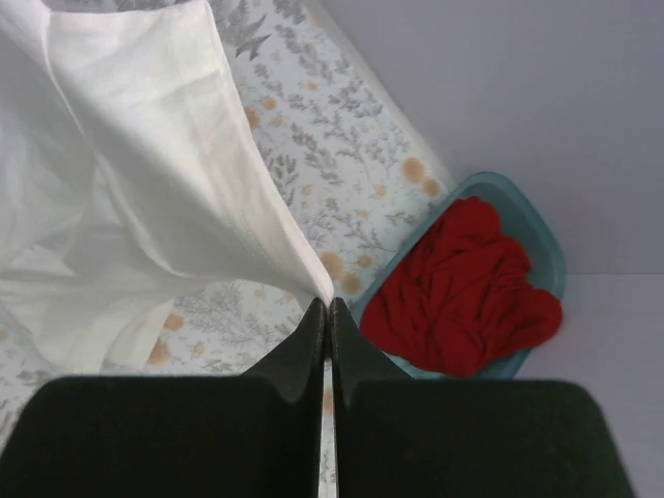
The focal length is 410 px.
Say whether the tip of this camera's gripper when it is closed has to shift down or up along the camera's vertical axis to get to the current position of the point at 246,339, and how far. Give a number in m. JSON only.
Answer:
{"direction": "down", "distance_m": 0.090}

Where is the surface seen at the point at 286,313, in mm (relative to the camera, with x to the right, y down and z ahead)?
(-60, 79, 536)

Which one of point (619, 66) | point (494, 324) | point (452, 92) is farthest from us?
point (494, 324)

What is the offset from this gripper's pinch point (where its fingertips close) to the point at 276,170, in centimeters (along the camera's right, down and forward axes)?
(-7.3, -12.9, 39.1)

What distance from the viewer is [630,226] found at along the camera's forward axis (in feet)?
1.69

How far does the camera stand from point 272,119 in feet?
1.78

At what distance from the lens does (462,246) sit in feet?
2.00

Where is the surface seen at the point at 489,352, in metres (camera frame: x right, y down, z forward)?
(0.231, 0.145, 0.598)

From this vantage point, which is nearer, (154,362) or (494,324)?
(154,362)

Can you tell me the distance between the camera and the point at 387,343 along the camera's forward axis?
1.888 ft

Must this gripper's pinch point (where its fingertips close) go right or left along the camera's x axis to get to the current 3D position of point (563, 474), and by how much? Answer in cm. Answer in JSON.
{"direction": "right", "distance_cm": 1.8}

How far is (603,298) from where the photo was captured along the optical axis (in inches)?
22.72

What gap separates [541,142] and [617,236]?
168 millimetres

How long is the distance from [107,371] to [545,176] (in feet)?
1.95

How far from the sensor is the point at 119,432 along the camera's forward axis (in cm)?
3.1

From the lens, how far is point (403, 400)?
0.106 feet

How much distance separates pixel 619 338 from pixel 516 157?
27.0 centimetres

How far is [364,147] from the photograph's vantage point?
0.59 metres

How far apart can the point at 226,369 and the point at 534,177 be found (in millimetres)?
485

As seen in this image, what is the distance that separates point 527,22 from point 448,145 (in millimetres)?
223

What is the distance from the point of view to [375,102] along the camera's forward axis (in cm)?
60.4

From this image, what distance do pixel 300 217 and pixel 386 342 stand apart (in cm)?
21.3

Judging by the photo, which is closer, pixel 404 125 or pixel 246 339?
pixel 246 339

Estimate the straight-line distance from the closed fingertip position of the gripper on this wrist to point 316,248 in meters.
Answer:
0.41

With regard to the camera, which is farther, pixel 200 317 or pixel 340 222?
pixel 340 222

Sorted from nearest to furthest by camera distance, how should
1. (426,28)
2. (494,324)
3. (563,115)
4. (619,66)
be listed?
(619,66), (563,115), (426,28), (494,324)

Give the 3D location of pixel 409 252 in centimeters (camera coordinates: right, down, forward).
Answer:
(11.1, -0.1, 58.8)
